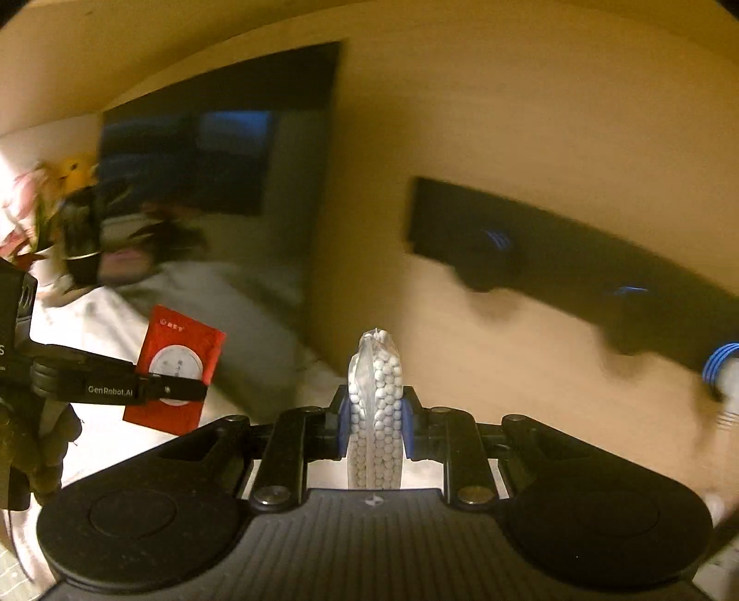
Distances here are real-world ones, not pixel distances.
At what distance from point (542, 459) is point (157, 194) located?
1.907 feet

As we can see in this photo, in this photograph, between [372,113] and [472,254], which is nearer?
[472,254]

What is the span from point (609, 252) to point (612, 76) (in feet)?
0.55

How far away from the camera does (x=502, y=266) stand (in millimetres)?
295

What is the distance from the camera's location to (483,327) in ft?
1.20

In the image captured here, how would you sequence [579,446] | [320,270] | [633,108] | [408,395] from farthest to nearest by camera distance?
[320,270] > [633,108] > [408,395] > [579,446]

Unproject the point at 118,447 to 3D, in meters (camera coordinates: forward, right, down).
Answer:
(0.369, -0.375, 0.191)

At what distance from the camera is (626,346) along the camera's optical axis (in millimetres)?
271

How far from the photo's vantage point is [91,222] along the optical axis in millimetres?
685

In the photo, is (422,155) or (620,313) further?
(422,155)

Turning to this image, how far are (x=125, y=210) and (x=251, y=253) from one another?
1.478ft

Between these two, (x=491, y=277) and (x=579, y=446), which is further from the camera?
(x=491, y=277)

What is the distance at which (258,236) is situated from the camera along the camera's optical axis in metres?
0.33

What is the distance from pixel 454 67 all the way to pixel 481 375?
34.5 centimetres

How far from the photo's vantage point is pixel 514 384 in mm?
365

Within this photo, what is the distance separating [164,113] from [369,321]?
463 mm

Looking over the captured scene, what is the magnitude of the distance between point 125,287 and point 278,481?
0.80 m

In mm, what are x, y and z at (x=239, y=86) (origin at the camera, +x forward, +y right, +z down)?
(298, -151, -257)

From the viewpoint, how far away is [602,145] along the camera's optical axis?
0.23m

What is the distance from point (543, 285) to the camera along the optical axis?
11.87 inches

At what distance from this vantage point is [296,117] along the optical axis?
10.55 inches

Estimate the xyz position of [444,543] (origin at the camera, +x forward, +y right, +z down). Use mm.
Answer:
(45, 11, 36)

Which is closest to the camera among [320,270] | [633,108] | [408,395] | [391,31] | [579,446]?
[579,446]
